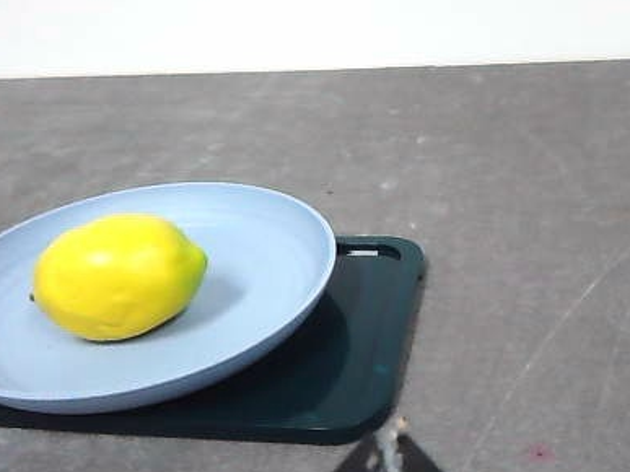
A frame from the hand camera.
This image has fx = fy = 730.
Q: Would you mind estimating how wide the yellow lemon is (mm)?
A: Approximately 75 millimetres
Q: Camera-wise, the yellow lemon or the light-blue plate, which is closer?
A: The yellow lemon
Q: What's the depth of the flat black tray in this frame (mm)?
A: Approximately 340 millimetres
